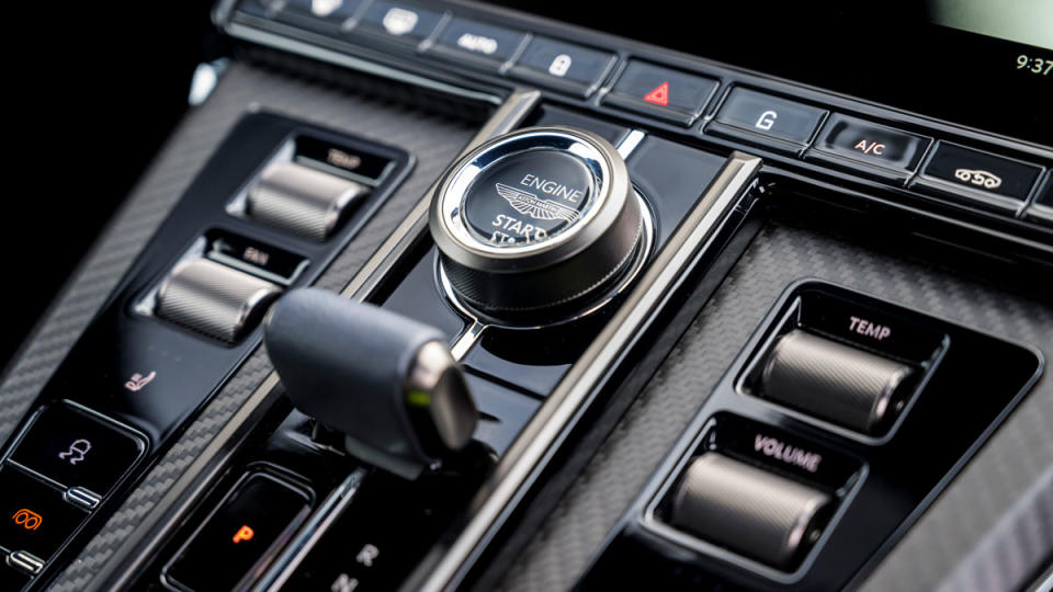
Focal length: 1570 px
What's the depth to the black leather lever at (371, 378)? It's roughly 37.9 centimeters from the lens.
